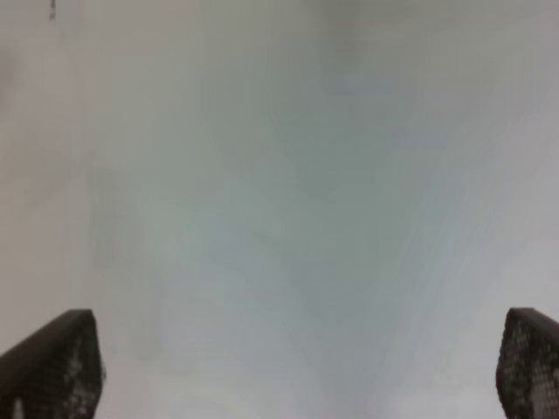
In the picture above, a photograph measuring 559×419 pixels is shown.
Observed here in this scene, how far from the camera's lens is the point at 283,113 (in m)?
0.22

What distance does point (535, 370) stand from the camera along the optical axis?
0.10 metres

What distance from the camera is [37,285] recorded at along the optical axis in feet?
0.87

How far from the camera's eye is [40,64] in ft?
0.75

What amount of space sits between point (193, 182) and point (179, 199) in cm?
1.1

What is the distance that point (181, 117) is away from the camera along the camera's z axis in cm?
23.0

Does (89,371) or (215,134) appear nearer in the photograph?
(89,371)

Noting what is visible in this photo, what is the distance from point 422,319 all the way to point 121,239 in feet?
0.48

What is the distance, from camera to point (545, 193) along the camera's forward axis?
8.72 inches

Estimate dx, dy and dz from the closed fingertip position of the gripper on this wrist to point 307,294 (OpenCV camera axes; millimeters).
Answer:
(10, 8, 130)

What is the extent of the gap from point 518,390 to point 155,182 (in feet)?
0.58

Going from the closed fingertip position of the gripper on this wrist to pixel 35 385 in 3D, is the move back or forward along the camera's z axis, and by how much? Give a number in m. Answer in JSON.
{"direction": "back", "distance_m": 0.027}

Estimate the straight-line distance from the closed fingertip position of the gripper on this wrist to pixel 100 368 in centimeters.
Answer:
4.6

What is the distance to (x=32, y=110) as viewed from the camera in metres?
0.24

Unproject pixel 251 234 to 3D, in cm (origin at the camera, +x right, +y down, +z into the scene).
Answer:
(-1.2, 1.0, 24.3)

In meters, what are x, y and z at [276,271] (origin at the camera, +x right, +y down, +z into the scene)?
(-0.001, 0.028, 0.248)

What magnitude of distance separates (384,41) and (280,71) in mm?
43

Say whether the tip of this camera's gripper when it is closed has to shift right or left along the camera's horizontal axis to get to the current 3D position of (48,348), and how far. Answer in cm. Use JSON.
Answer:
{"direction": "left", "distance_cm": 4.7}

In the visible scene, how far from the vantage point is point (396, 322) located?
0.25m

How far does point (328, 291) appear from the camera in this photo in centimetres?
24.8

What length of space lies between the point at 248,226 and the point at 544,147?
129 millimetres

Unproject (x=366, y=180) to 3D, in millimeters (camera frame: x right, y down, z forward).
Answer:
(39, -14, 229)

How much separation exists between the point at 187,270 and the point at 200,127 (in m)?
0.07

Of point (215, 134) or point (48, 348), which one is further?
point (215, 134)

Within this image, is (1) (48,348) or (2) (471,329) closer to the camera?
(1) (48,348)
